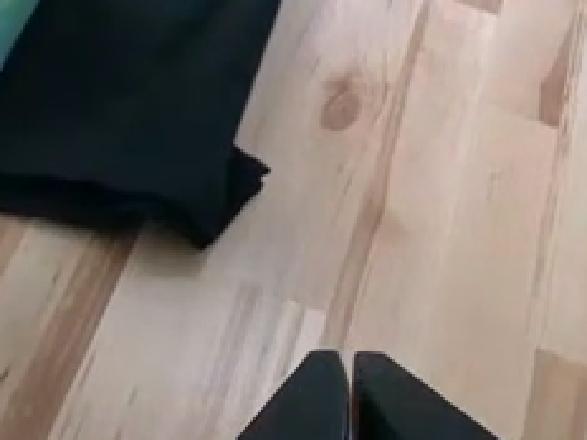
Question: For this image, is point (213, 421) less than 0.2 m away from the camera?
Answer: Nope

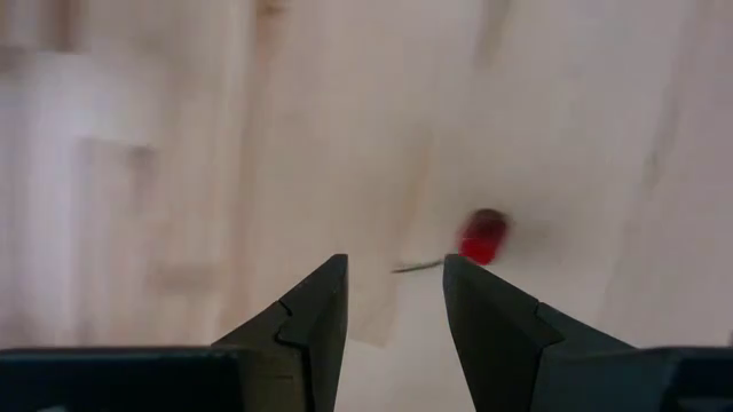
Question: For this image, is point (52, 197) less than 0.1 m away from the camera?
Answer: Nope

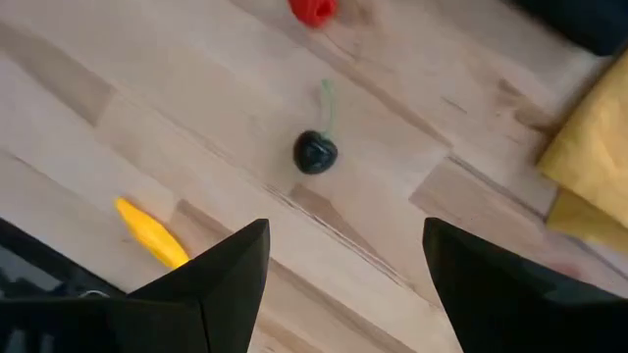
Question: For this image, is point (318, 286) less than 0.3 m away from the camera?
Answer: Yep

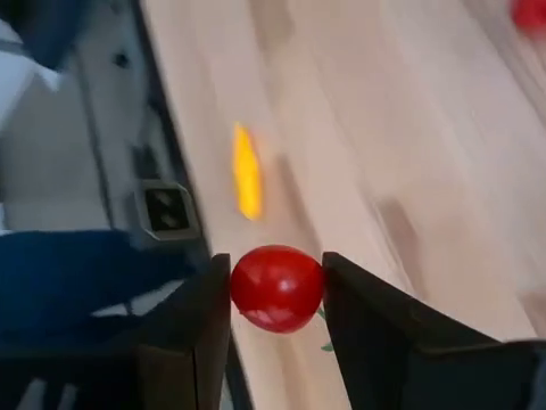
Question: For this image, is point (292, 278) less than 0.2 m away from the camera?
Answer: Yep

